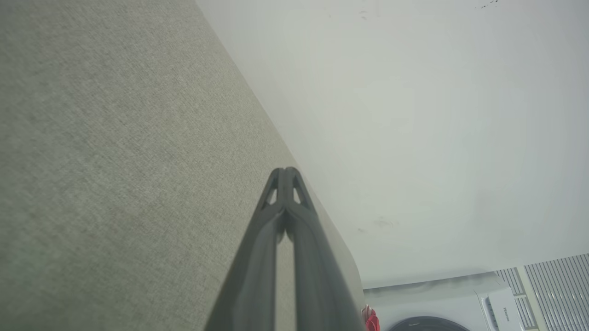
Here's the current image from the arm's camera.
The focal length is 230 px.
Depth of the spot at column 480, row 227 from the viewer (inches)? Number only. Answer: 33.5
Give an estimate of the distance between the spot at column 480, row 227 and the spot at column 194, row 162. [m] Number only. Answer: 1.075
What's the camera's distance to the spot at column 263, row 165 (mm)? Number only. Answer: 327
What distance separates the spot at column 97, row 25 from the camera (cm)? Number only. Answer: 16.6
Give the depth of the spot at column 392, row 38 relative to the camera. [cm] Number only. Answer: 52.9
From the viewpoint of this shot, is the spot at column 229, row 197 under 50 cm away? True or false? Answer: true
